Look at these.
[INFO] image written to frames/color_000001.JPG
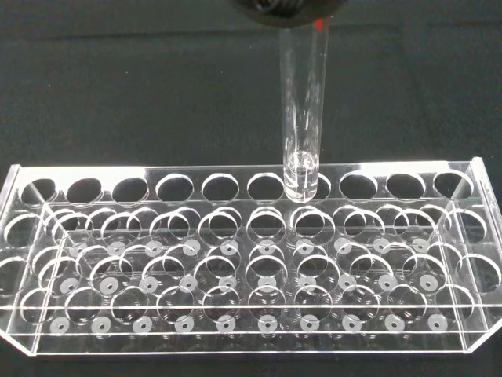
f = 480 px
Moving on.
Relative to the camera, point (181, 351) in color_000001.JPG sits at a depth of 272 millimeters.
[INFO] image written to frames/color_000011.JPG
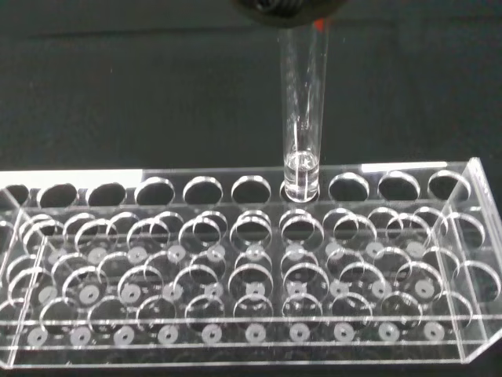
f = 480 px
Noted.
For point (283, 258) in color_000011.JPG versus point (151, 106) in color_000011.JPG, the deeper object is point (151, 106) in color_000011.JPG.
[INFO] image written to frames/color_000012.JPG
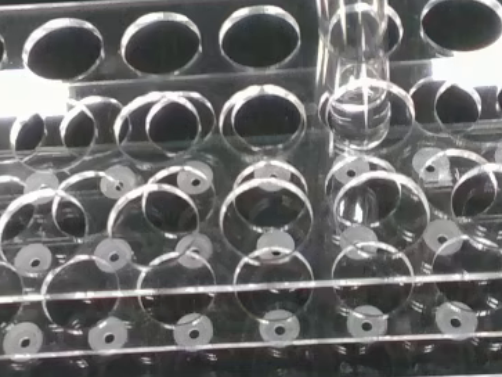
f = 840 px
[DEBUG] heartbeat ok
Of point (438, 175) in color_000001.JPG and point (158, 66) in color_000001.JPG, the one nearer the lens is point (438, 175) in color_000001.JPG.
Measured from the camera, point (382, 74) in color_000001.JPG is 396 millimeters away.
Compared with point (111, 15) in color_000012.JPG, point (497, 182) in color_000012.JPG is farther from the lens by 33 millimeters.
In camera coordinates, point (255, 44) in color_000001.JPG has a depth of 424 millimeters.
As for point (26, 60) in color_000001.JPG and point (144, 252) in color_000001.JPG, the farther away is point (26, 60) in color_000001.JPG.
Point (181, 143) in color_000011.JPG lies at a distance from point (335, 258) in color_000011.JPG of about 141 millimeters.
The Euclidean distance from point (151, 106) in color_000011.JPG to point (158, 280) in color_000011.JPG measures 148 millimeters.
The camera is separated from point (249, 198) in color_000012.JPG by 249 millimeters.
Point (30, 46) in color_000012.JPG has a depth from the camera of 213 millimeters.
